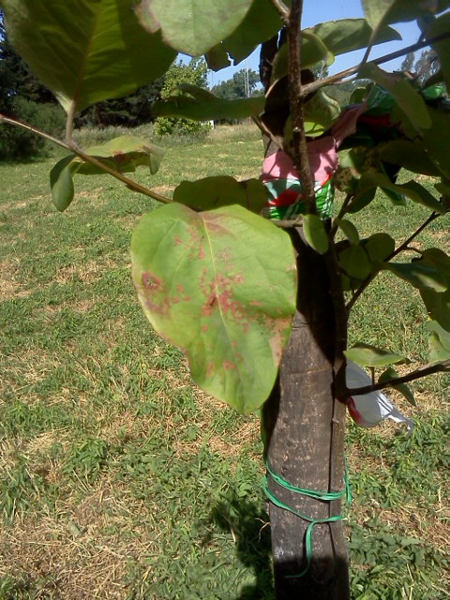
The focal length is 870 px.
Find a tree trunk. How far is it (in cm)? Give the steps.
Location: (307, 444)
Endpoints: (299, 228), (307, 596)
Apparent size = √((307 - 299)² + (596 - 228)²) = 368 px
Actual size ≈ 22.7 cm
Depth = focal length × actual size / apparent size = 870 × 22.7 / 368 = 53.7 cm
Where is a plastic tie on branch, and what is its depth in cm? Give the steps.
Location: (305, 517)
Endpoints: (266, 460), (308, 569)
Apparent size = √((308 - 266)² + (569 - 460)²) = 117 px
Actual size ≈ 7.4 cm
Depth = focal length × actual size / apparent size = 870 × 7.4 / 117 = 55.0 cm
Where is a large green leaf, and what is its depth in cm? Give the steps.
Location: (217, 295)
Endpoints: (176, 203), (266, 398)
Apparent size = √((266 - 176)² + (398 - 203)²) = 215 px
Actual size ≈ 9.5 cm
Depth = focal length × actual size / apparent size = 870 × 9.5 / 215 = 38.4 cm
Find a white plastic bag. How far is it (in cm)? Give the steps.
Location: (370, 402)
Endpoints: (346, 369), (409, 432)
Apparent size = √((409 - 346)² + (432 - 369)²) = 89 px
Actual size ≈ 5.9 cm
Depth = focal length × actual size / apparent size = 870 × 5.9 / 89 = 57.7 cm
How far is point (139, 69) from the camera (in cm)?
39.1
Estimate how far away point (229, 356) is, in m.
0.385
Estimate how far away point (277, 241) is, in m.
0.390
